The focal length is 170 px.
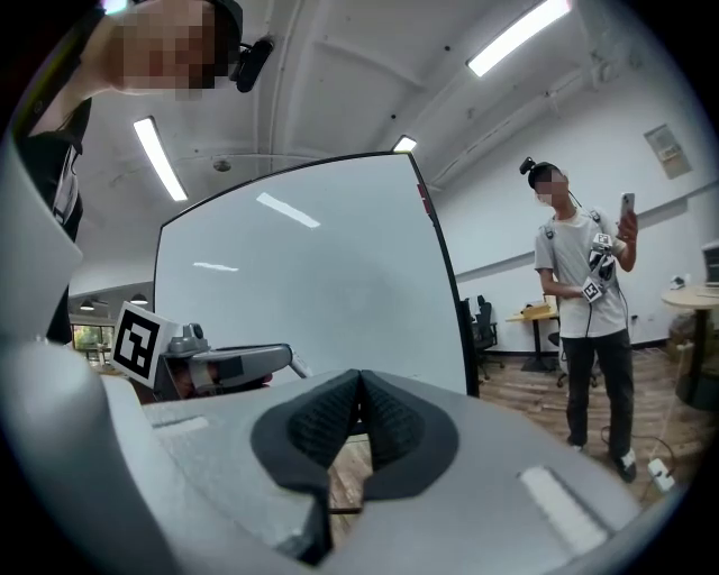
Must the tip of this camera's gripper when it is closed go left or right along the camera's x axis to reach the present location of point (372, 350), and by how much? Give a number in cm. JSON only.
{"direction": "right", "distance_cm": 3.8}

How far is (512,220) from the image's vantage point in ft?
5.880

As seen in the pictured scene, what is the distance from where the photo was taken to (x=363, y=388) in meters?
0.101

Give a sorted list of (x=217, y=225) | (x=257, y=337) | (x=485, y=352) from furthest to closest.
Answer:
(x=485, y=352)
(x=217, y=225)
(x=257, y=337)

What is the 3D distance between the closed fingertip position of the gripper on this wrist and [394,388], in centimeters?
3.5

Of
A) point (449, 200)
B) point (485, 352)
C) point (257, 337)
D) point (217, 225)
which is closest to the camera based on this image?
point (257, 337)

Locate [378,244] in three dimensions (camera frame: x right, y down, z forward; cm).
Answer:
(5.0, -12.0, 47.9)

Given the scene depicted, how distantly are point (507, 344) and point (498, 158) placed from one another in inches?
108.58

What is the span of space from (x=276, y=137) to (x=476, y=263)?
3.390 meters

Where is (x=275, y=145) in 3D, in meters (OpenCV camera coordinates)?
(-1.128, -1.867, 1.732)

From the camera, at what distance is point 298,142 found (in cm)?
178.4

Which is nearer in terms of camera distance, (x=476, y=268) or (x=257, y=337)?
(x=257, y=337)

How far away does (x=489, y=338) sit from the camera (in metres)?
2.010

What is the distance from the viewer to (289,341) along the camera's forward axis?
1.450 feet

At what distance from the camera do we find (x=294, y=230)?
1.600ft

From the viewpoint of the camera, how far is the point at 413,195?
0.501 metres

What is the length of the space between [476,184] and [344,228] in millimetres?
2886

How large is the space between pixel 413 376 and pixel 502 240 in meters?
2.601

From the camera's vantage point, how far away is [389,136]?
189.6 centimetres

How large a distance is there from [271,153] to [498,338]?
4.292m

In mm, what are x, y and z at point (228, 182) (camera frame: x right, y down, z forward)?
(-2110, -1653, 2055)

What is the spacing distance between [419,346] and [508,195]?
2722mm

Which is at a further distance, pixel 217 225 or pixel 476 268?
pixel 476 268

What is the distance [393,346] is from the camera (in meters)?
0.439

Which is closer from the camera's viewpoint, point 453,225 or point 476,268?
point 476,268

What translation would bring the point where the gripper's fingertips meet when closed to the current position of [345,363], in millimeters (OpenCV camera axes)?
(-34, 156, 326)

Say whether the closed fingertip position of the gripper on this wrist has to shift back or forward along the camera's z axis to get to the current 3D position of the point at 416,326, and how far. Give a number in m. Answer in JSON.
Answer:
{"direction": "forward", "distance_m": 0.339}
